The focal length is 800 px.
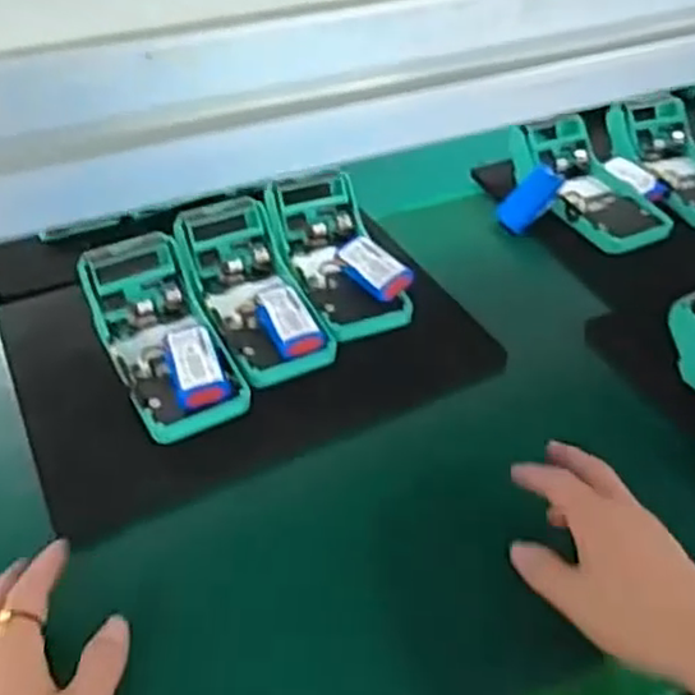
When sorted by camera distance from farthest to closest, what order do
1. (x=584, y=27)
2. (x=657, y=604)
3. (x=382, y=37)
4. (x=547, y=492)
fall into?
1. (x=547, y=492)
2. (x=657, y=604)
3. (x=584, y=27)
4. (x=382, y=37)

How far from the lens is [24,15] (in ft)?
0.496

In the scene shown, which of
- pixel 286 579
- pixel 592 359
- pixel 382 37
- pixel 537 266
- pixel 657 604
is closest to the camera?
pixel 382 37

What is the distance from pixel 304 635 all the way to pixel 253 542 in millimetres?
69

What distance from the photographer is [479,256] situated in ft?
2.484

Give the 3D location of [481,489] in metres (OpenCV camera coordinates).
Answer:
(0.093, 0.097, 0.578)

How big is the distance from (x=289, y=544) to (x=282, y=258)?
243 mm

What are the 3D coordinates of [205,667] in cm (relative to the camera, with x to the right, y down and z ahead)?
(-8.3, 18.3, 49.2)

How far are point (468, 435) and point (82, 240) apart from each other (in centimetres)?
40.8

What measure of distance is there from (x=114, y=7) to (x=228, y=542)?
0.437 metres

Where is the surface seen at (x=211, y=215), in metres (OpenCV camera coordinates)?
(-0.115, -0.112, 0.665)

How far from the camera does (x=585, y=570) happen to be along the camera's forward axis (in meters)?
0.443

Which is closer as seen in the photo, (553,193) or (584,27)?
(584,27)

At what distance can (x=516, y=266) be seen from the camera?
74.1 centimetres

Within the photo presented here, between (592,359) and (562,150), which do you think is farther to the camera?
(562,150)

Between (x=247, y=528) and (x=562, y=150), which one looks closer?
(x=247, y=528)

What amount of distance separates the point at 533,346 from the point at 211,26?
521 mm

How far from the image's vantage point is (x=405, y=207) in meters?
0.810

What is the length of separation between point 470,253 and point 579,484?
1.098 ft

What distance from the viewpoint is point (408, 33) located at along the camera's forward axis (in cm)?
18.2

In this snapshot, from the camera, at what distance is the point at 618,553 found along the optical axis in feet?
1.435

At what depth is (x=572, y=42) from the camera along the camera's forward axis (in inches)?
8.32

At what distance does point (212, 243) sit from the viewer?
2.169 ft
